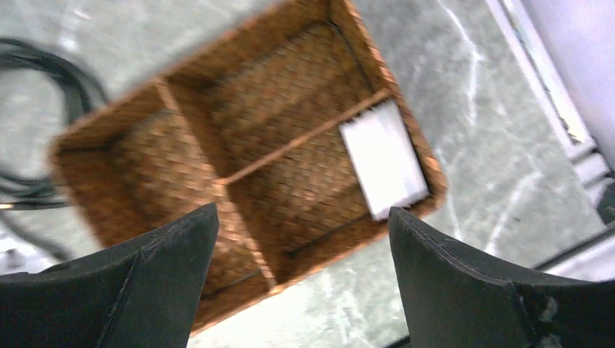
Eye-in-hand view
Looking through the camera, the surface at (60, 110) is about 12 in away.
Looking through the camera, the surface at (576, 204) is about 12 in away.
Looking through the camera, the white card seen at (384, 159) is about 10 in away.
